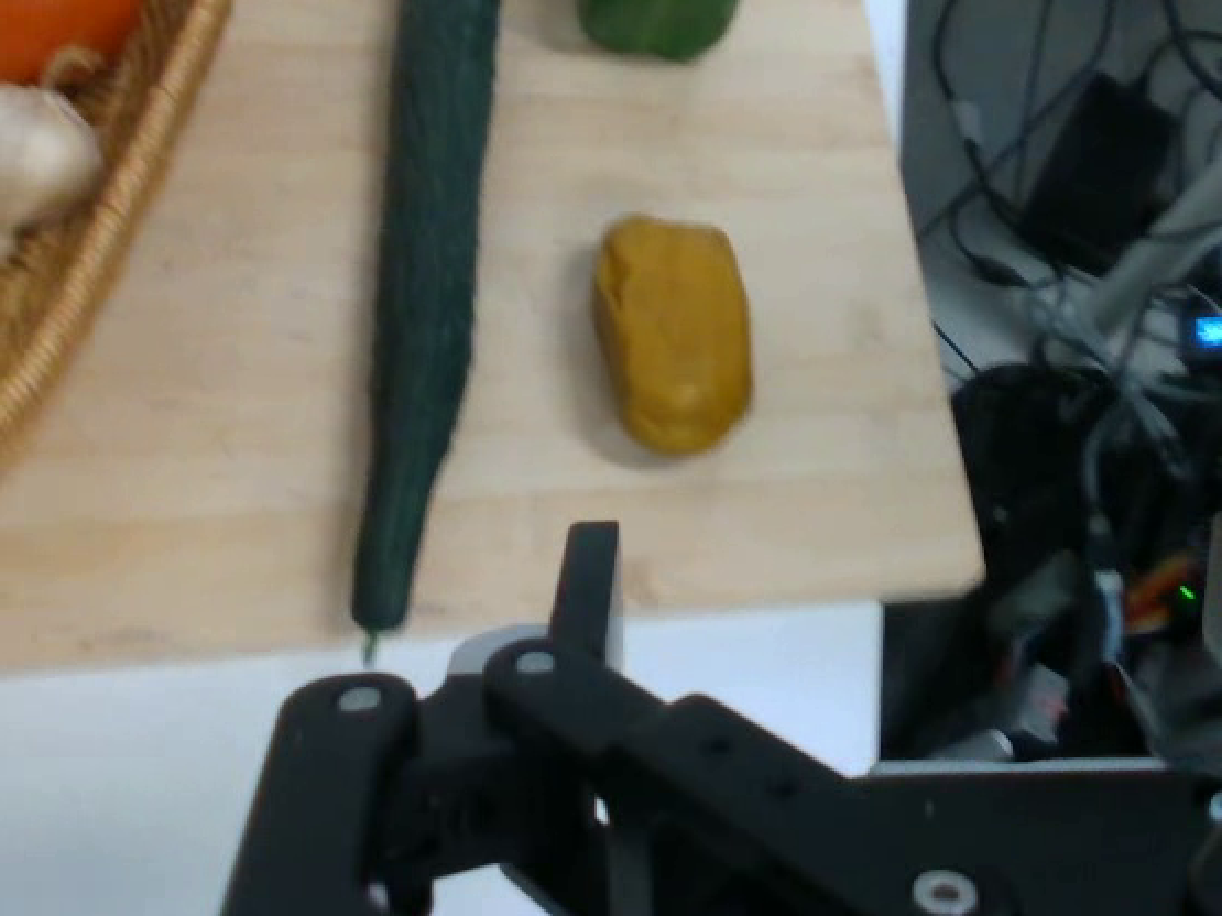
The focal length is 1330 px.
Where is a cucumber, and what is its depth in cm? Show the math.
Pixel: (432, 232)
Edge pixels: (380, 259), (474, 268)
Size in the image = √((474 - 380)² + (268 - 259)²) = 94 px
Actual size ≈ 3.3 cm
Depth = focal length × actual size / size in the image = 1330 × 3.3 / 94 = 46.7 cm
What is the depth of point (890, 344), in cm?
53.6
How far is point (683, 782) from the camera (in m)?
0.111
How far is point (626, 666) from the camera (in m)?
0.468
